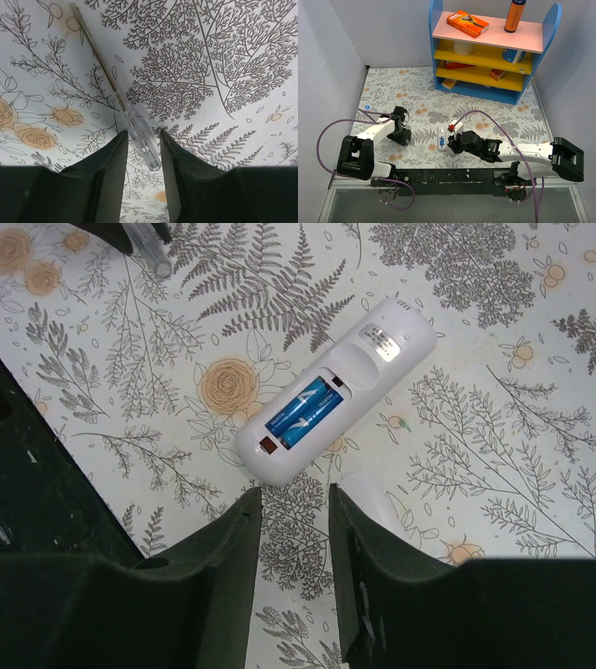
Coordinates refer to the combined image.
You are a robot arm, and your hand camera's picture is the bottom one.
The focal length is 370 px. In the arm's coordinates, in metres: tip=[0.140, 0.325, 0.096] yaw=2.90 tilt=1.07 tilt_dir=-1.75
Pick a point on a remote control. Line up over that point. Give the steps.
Remote control: at (335, 404)
Going straight down, the gripper lands at: (311, 505)
Error right in the picture ≈ 0.017 m
Error up in the picture ≈ 0.058 m
Picture right, in the arm's axes = (cos(yaw), sin(yaw)) = (cos(2.90), sin(2.90)) = (-0.971, 0.239)
Picture up, in the arm's axes = (-sin(yaw), cos(yaw)) = (-0.239, -0.971)
Move = error right × picture right + error up × picture up = 0.017 × (-0.971, 0.239) + 0.058 × (-0.239, -0.971) = (-0.030, -0.052) m
Target = tip + move = (0.140, 0.325) + (-0.030, -0.052) = (0.110, 0.273) m
Length of the move = √((-0.030)² + (-0.052)²) = 0.060 m
Lined up before moving (within 0.02 m)? 0.060 ≥ 0.02, so no
